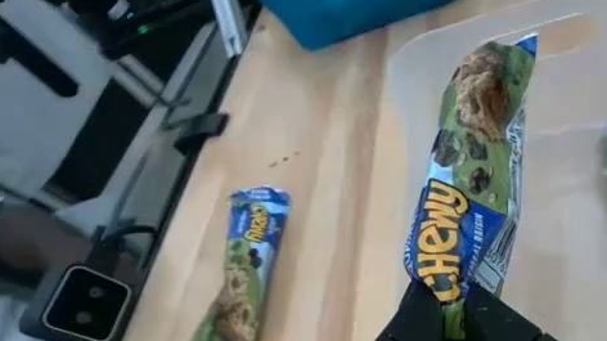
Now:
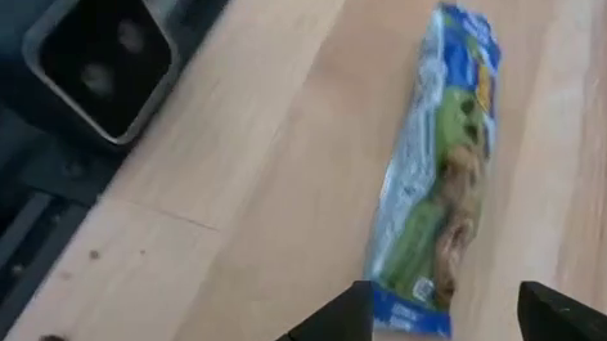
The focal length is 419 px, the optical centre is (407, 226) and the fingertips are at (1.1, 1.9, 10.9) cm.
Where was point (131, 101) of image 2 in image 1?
[106, 319]
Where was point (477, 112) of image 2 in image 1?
[244, 245]
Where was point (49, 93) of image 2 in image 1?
[61, 333]
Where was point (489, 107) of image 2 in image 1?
[262, 236]
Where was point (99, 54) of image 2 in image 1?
[81, 307]
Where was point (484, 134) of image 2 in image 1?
[250, 254]
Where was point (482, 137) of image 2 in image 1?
[248, 256]
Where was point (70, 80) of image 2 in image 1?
[68, 324]
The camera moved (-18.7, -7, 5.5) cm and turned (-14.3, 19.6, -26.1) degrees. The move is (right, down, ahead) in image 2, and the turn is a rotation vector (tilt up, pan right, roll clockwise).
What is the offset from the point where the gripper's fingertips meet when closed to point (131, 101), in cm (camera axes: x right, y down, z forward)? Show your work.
Match in image 1: (106, 319)
Lens distortion: small
Without the rotation = (106, 319) rotated by (14.3, -19.6, 26.1) degrees = (-195, -17)
Parallax in x = -195 - 131 = -326 px
Pixels from centre = -195 - 407 = -602 px
Depth = (focal length × move right - pixels from centre × move ahead) / parallax = (419 × (-18.7) - (-602) × 5.5) / (-326) = (-7835.3 - (-3311)) / (-326) = -4524.3 / (-326) = 13.9 cm
Right of the camera ≈ -9.3 cm
Down from the camera ≈ -4.2 cm
Offset = (right, down, depth) - fingertips = (-9.3, -4.2, 13.9) - (1.1, 1.9, 10.9) = (-10.4, -6.1, 3.0) cm
Between the fingers? no
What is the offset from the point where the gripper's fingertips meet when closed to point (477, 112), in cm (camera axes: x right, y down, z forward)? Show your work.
Match in image 1: (244, 245)
Lens distortion: small
Without the rotation = (244, 245) rotated by (14.3, -19.6, 26.1) degrees = (74, -1)
Parallax in x = 74 - 477 = -403 px
Pixels from centre = 74 - 407 = -333 px
Depth = (focal length × move right - pixels from centre × move ahead) / parallax = (419 × (-18.7) - (-333) × 5.5) / (-403) = (-7835.3 - (-1831.5)) / (-403) = -6003.8 / (-403) = 14.9 cm
Right of the camera = (x - centre x) × depth / focal length = (477 - 407) × 14.9 / 419 = 2.5 cm
Down from the camera = (y - centre y) × depth / focal length = (112 - 226) × 14.9 / 419 = -4.1 cm
Offset = (right, down, depth) - fingertips = (2.5, -4.1, 14.9) - (1.1, 1.9, 10.9) = (1.4, -6.0, 4.0) cm
Between the fingers? no
